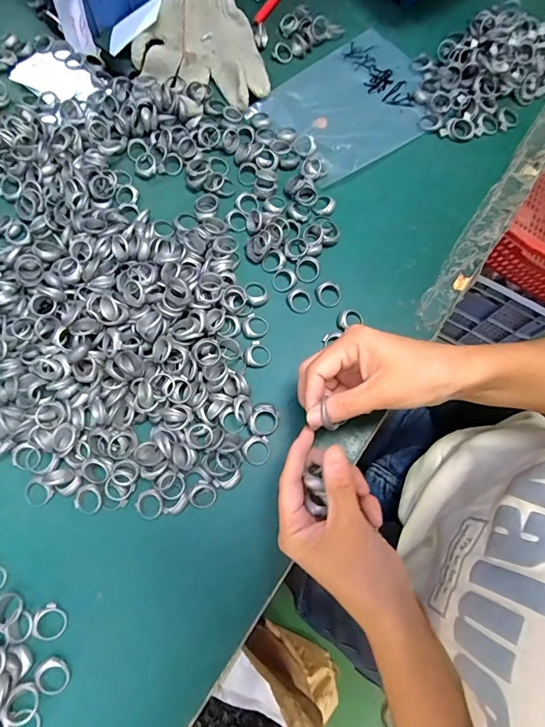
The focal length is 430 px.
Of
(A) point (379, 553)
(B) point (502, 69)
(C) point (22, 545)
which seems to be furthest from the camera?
(B) point (502, 69)

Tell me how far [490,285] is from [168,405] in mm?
826

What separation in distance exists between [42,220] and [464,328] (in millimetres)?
1004

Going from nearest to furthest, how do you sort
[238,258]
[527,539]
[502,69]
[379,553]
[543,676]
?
[543,676] → [527,539] → [379,553] → [238,258] → [502,69]

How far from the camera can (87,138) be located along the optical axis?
43.8 cm

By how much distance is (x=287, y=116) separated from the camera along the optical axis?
46.2 cm

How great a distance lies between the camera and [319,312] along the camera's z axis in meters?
0.395

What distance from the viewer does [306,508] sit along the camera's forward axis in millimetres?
296

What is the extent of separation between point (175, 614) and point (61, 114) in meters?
0.496

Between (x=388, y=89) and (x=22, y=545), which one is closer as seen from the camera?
(x=22, y=545)

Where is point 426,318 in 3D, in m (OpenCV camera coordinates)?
(0.144, -0.042, 0.396)

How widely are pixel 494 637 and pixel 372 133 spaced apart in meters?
0.448

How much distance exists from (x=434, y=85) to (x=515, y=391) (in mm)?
353

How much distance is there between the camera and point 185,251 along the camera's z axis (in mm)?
390

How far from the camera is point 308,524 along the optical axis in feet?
0.945

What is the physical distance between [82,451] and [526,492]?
0.323 meters

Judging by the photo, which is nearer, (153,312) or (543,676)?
(543,676)

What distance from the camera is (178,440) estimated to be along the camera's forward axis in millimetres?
350

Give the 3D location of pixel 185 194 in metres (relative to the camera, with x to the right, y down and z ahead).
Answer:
(-0.089, -0.174, 0.438)

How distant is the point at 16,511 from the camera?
341 millimetres

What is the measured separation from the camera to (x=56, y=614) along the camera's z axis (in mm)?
318

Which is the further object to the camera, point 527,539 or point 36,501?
point 36,501

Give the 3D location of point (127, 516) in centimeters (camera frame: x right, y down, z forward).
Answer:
(-11.5, 12.1, 33.7)
